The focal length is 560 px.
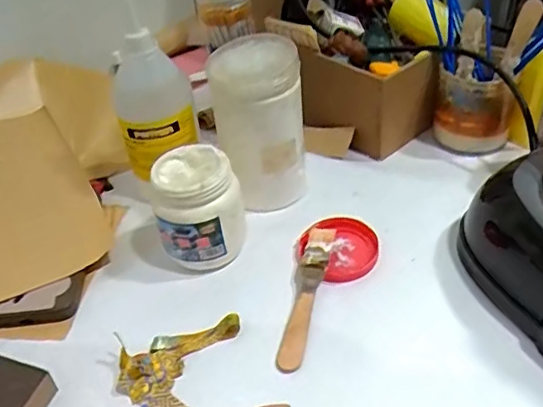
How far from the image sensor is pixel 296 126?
52.8 cm

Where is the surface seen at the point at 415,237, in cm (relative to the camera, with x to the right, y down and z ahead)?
(13.2, 3.1, 51.5)

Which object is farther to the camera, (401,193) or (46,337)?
(401,193)

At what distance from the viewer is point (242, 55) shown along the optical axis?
0.511 m

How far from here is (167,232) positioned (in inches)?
18.89

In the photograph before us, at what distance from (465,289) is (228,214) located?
20.8cm

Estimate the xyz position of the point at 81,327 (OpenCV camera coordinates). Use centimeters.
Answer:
(-16.2, 10.5, 48.0)

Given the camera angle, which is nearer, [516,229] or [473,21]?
[516,229]

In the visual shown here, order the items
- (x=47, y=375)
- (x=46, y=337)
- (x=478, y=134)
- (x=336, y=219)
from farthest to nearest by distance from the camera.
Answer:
(x=478, y=134) → (x=336, y=219) → (x=46, y=337) → (x=47, y=375)

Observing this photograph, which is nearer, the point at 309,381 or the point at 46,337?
the point at 309,381

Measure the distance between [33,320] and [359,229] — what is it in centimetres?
29.8

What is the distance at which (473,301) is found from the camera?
454 mm

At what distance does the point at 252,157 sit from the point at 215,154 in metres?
0.057

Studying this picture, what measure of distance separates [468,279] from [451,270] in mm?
16

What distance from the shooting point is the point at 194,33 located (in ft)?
2.570

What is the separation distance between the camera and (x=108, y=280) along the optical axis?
1.721ft

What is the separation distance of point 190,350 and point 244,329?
0.046 metres

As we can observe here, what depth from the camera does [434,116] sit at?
0.632 metres

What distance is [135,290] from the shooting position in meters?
0.498

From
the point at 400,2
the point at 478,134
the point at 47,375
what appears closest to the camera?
the point at 47,375

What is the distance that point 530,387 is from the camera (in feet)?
1.304

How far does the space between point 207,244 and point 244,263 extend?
0.052 meters

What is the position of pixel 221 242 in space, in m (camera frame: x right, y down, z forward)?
(-0.043, 0.034, 0.486)
